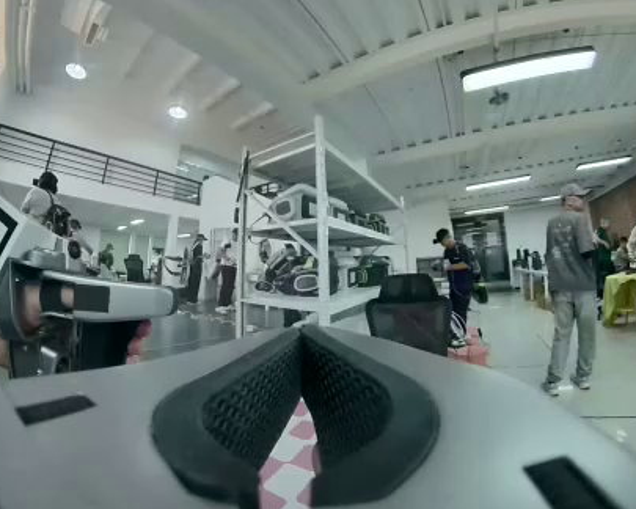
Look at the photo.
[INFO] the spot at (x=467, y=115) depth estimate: 2.4m
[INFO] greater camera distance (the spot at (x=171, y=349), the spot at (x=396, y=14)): the spot at (x=171, y=349)
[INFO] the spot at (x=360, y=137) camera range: 3.0m
